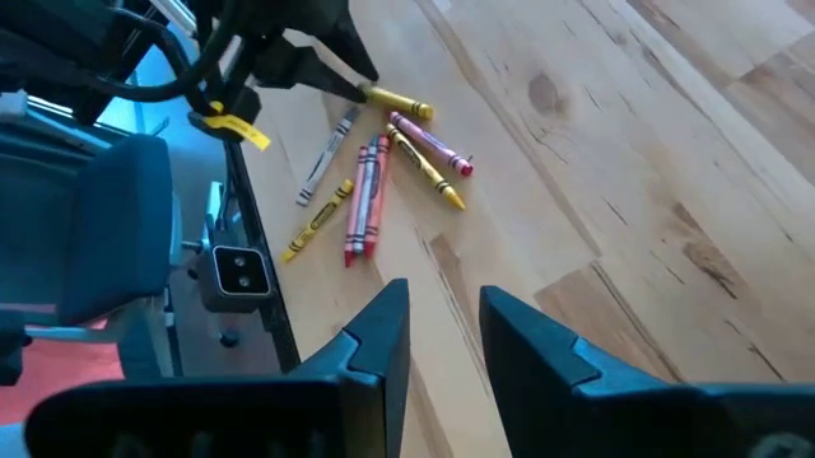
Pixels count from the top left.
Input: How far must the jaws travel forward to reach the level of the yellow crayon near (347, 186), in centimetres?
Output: 21.4 cm.
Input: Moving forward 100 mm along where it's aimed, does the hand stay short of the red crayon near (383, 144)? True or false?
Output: True.
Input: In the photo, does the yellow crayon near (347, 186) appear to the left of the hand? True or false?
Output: True.
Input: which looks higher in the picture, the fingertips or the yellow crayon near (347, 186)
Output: The yellow crayon near (347, 186).
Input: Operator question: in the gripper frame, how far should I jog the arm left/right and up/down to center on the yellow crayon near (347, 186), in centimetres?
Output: 6.4 cm left, 2.5 cm down.
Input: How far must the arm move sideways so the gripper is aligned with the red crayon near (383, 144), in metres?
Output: 0.034 m left.
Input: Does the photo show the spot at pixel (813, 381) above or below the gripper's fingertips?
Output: Below.
